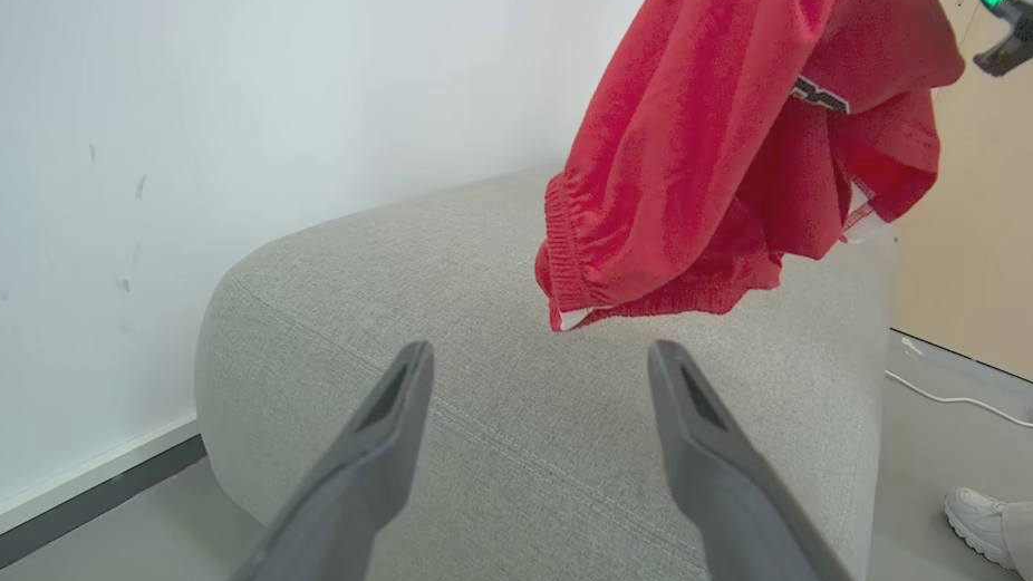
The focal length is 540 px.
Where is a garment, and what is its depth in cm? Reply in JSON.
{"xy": [755, 142], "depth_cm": 20.0}
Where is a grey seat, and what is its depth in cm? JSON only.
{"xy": [538, 580], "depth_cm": 33.0}
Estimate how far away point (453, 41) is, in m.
0.729
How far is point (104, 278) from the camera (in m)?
0.488
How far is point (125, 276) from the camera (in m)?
0.505
